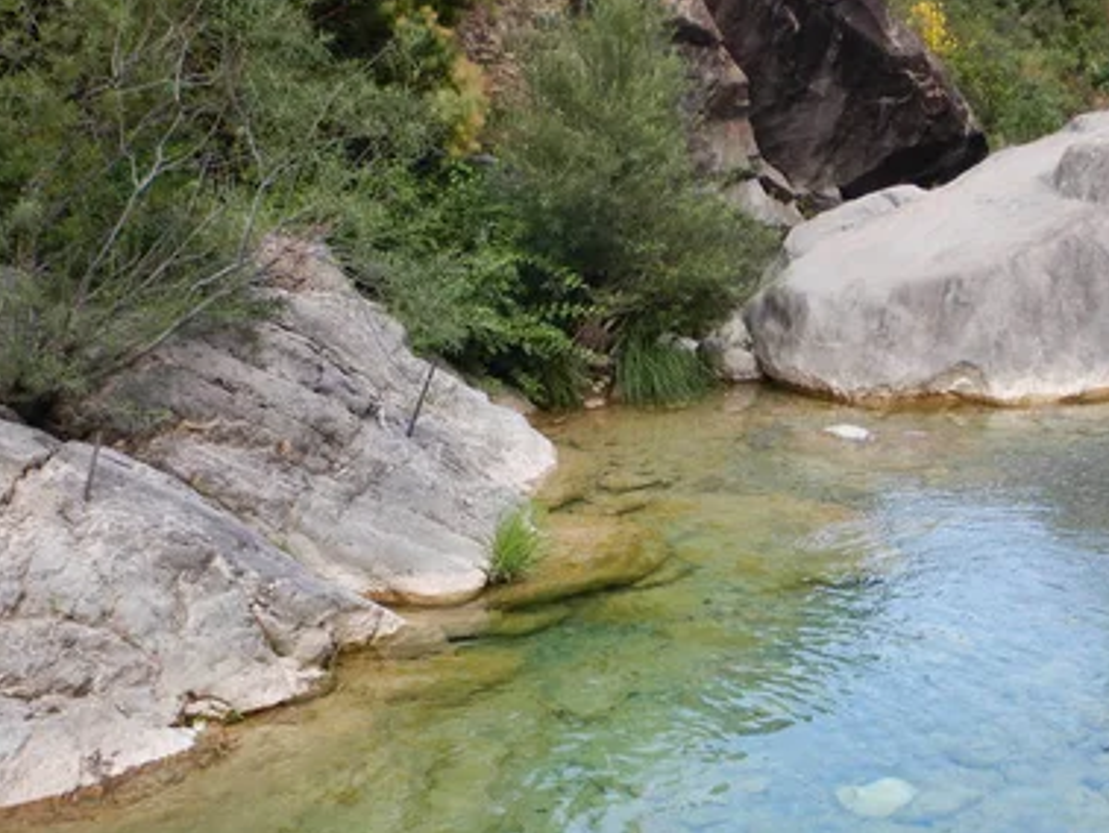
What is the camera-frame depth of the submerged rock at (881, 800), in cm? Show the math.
Opposite edges: (844, 807), (916, 790)
Actual size across the view ≈ 36.2 cm
Apparent size = sqrt((916 - 844)^2 + (807 - 790)^2) = 74 px
Focal length ≈ 1310 px
Depth = focal length * actual size / apparent size = 1310 * 36.2 / 74 = 640.8 cm
